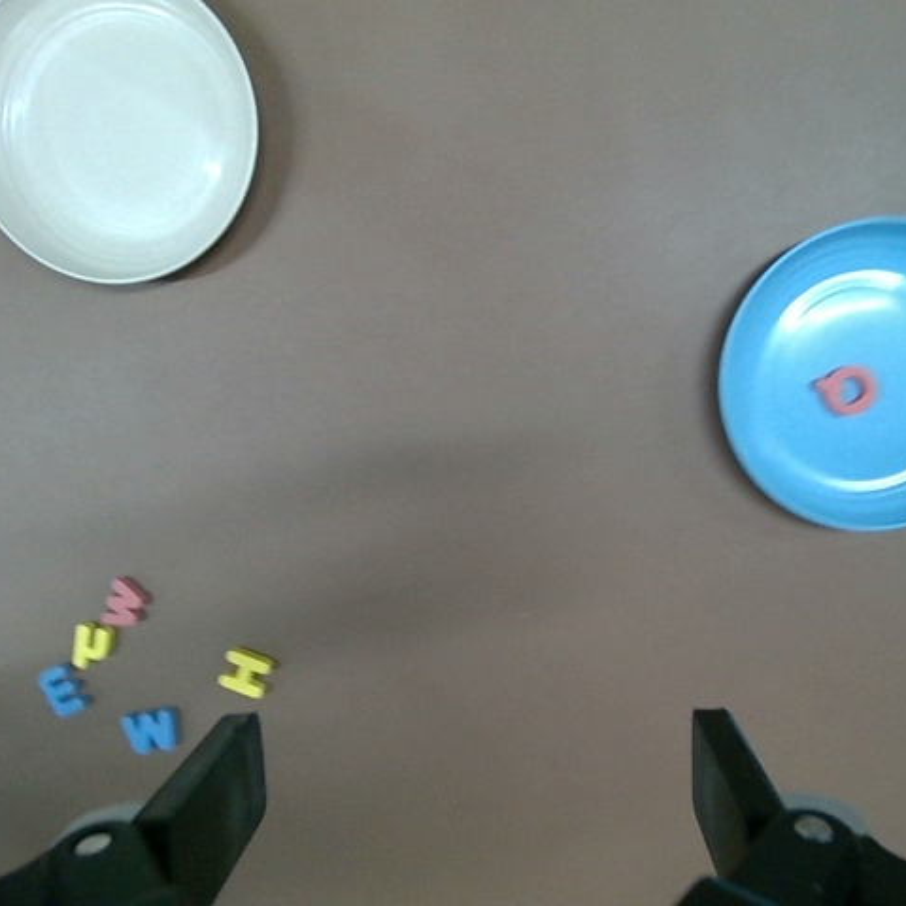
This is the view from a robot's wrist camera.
Query: What distance is the blue plate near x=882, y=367 from the robot's fingertips? A rough figure will do. Answer in a sentence.
Result: The straight-line distance between the gripper tips and the blue plate is 16 inches.
